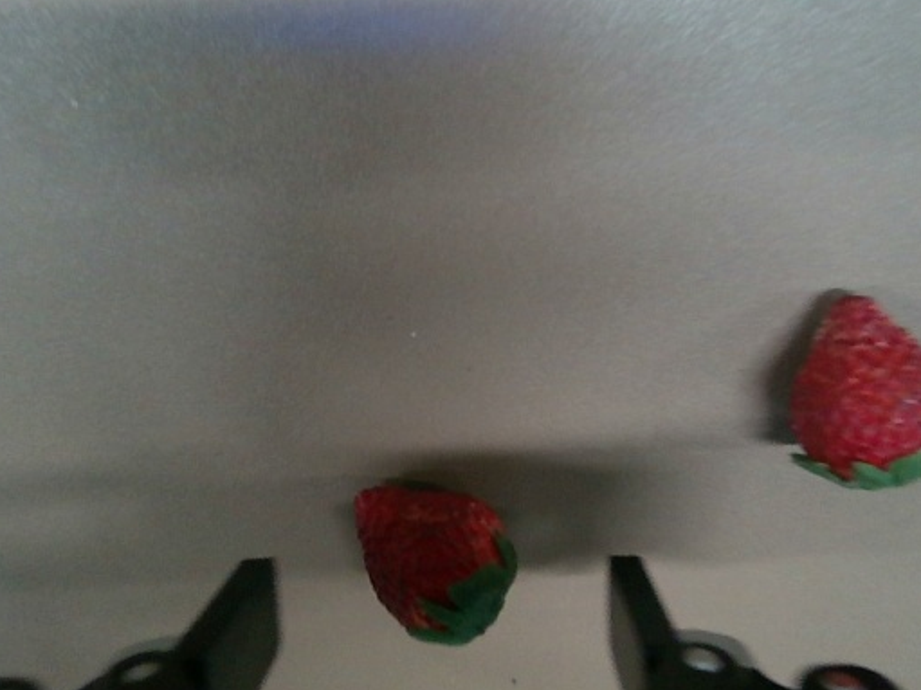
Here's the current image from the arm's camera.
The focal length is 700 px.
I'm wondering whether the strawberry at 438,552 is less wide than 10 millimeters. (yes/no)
No
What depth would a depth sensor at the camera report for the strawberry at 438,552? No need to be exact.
Approx. 148 millimeters
